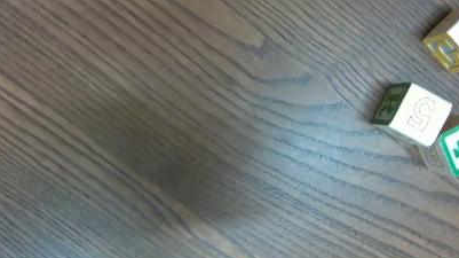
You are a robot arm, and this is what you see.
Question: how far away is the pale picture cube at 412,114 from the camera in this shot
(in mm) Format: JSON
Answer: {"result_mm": 225}

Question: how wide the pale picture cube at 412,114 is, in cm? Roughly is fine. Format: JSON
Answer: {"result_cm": 4}

